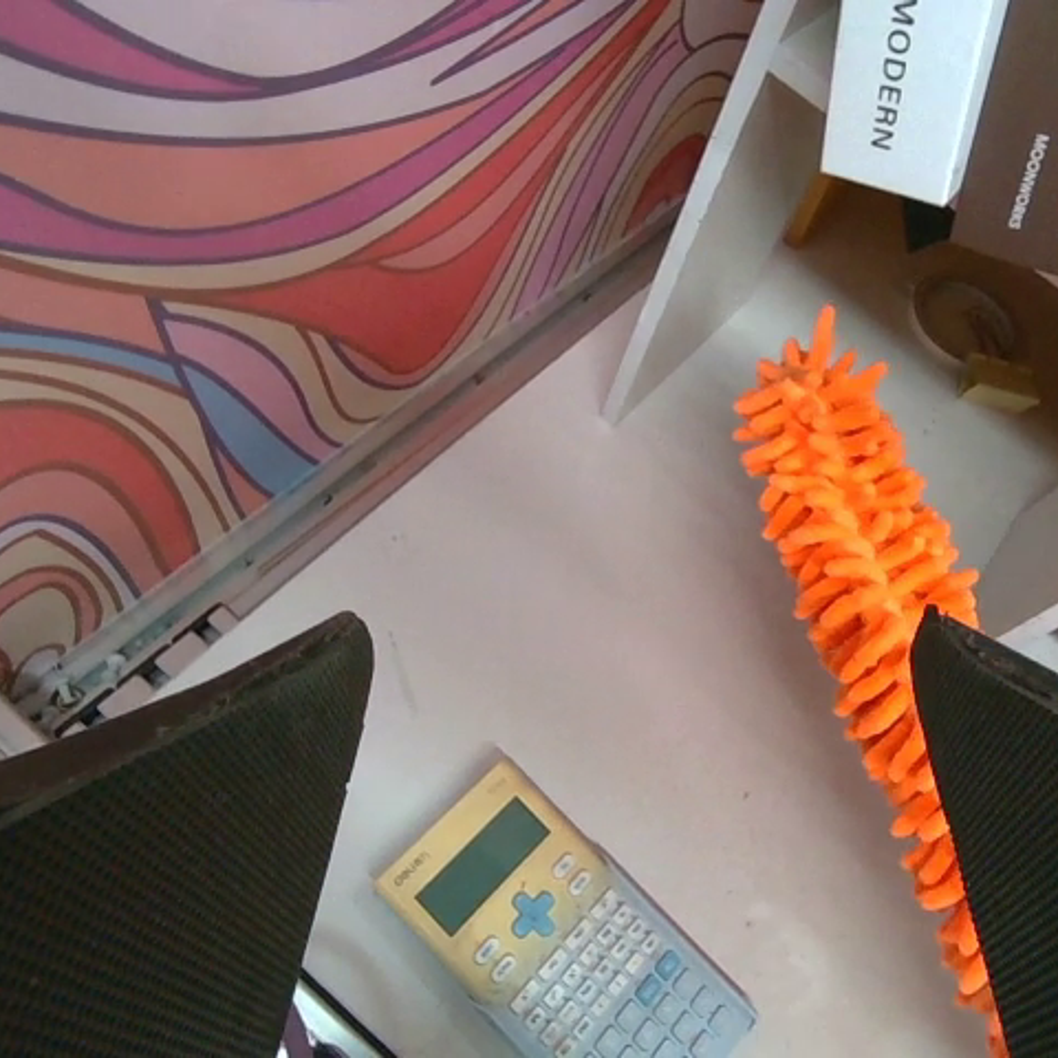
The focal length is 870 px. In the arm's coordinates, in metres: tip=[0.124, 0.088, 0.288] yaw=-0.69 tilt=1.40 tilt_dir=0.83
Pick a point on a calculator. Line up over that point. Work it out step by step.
Calculator: pixel (554, 942)
Going straight down, the gripper lands at: (470, 861)
Error right in the image ≈ 0.038 m
Error up in the image ≈ -0.031 m
Image right, in the arm's axes = (cos(yaw), sin(yaw)) = (cos(-0.69), sin(-0.69)) = (0.771, -0.637)
Image up, in the arm's axes = (-sin(yaw), cos(yaw)) = (0.637, 0.771)
Move = error right * image right + error up * image up = 0.038 * (0.771, -0.637) + (-0.031) * (0.637, 0.771) = (0.010, -0.048) m
Target = tip + move = (0.124, 0.088) + (0.010, -0.048) = (0.134, 0.040) m
Length of the move = sqrt(0.010^2 + (-0.048)^2) = 0.049 m
Lined up to begin with (within 0.02 m)? 0.049 >= 0.02, so no
